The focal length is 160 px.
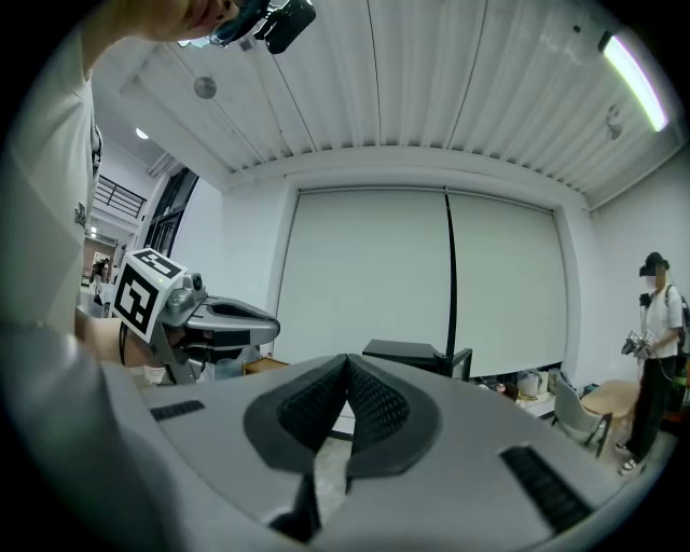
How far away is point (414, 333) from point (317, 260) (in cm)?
123.4

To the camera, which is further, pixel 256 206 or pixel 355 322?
pixel 256 206

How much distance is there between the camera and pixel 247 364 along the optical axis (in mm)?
1164

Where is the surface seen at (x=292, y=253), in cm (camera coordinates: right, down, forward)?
(-63.3, -26.7, 179.2)

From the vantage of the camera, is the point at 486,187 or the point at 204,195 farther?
the point at 204,195

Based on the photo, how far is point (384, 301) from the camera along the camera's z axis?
1.542 meters

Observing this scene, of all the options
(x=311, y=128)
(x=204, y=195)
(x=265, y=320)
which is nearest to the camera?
(x=265, y=320)

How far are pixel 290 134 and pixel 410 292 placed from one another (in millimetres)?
2142

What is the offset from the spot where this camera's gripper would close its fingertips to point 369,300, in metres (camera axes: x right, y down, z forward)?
(0.211, 0.171, 1.458)

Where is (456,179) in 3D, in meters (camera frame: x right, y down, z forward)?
(1.203, -1.089, 1.455)

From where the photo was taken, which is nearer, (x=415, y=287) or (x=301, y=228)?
(x=415, y=287)

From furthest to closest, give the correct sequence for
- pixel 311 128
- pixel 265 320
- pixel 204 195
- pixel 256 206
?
1. pixel 204 195
2. pixel 256 206
3. pixel 311 128
4. pixel 265 320

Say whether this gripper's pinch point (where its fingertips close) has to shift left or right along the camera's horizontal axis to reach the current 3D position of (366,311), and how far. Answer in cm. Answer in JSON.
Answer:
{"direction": "right", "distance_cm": 17.9}

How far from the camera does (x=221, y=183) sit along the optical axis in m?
1.829

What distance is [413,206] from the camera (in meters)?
1.669

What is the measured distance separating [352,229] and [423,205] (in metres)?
0.855

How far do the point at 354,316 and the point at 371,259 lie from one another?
1.957 ft

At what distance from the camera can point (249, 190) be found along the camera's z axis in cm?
190.4

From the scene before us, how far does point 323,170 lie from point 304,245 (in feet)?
2.995

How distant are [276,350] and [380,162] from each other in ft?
7.681

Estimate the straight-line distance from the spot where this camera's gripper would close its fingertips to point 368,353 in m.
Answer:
0.709

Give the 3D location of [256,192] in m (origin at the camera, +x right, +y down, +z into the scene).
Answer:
(-1.234, -1.137, 1.867)

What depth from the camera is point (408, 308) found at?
1.498 meters

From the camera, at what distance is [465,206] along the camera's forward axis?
1558 millimetres

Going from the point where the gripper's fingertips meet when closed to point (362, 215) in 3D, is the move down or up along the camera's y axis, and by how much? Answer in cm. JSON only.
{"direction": "up", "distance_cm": 74.7}

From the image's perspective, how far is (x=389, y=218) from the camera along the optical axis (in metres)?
1.686

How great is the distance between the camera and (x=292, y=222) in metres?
1.878
